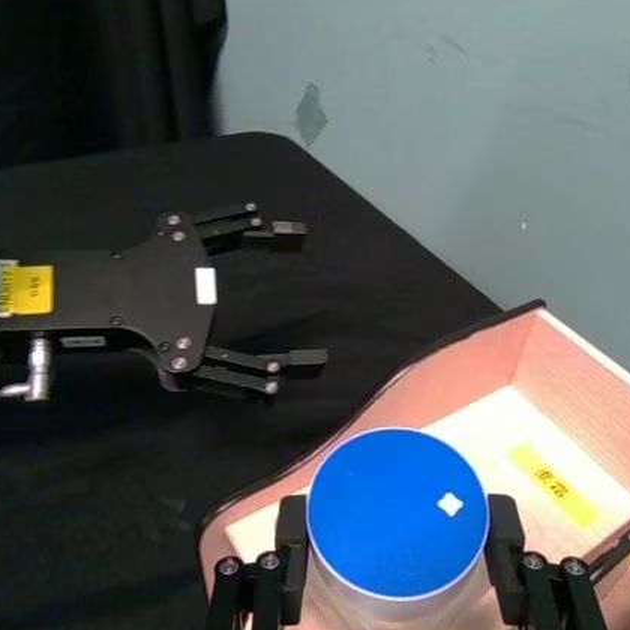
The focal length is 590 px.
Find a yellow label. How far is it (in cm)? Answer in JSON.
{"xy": [525, 455], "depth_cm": 29.4}
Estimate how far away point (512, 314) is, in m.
0.289
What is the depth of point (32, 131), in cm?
84.2
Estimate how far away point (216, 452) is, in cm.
37.6
